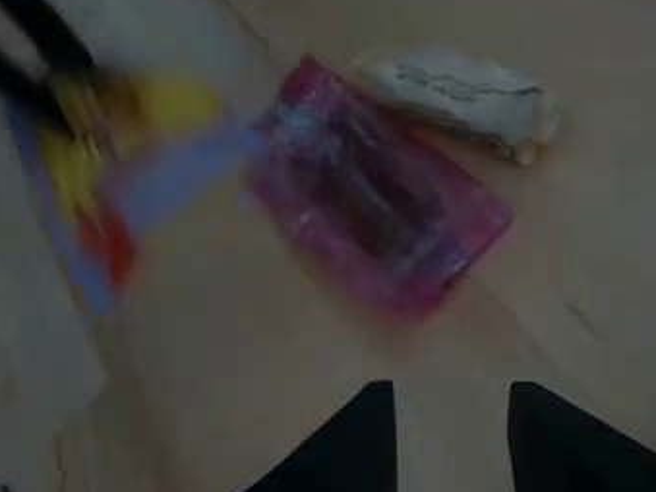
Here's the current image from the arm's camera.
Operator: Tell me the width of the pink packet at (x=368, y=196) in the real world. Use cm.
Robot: 5 centimetres
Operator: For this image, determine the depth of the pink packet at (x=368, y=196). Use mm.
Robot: 218 millimetres
